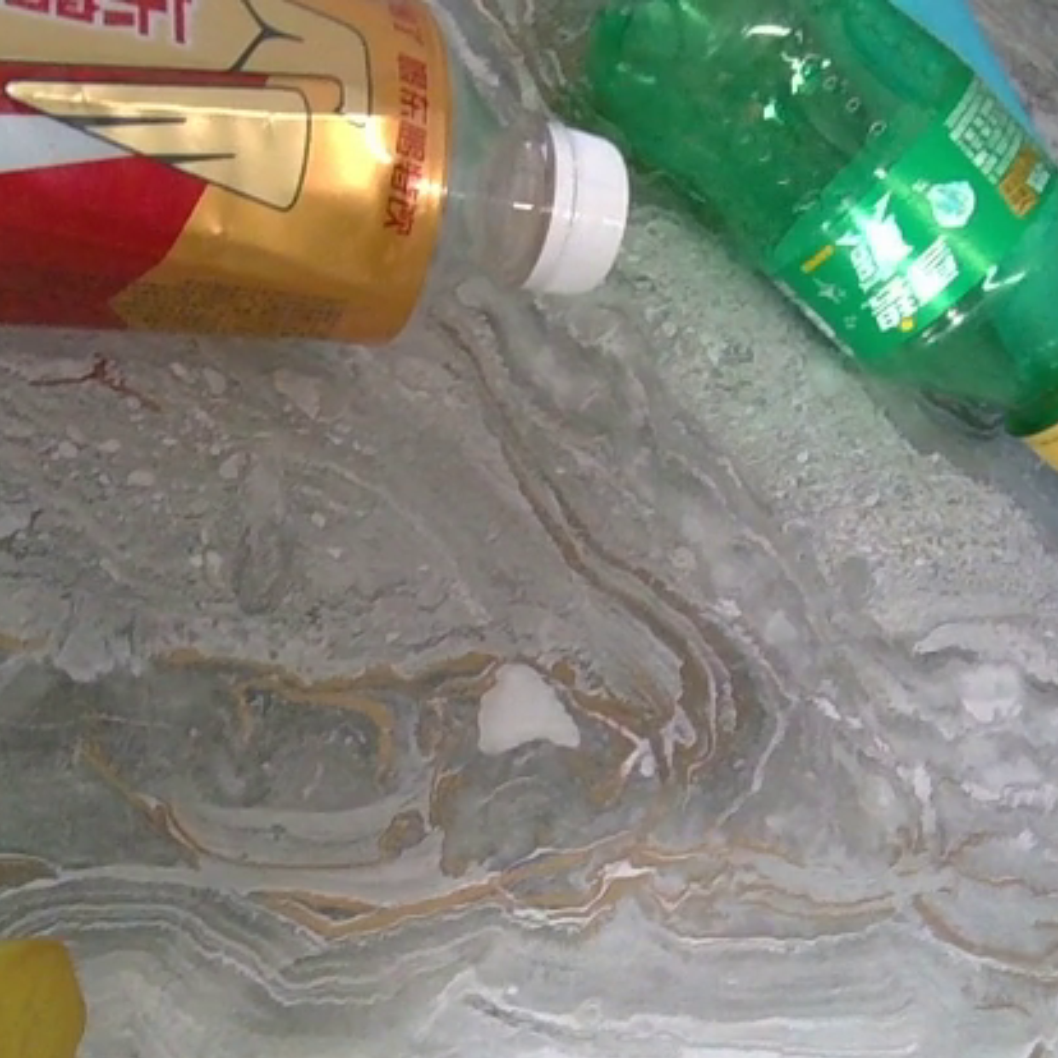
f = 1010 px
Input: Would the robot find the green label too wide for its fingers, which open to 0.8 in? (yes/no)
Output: Yes.
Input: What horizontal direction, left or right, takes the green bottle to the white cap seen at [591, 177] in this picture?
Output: left
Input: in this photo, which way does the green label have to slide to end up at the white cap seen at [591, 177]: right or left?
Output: left
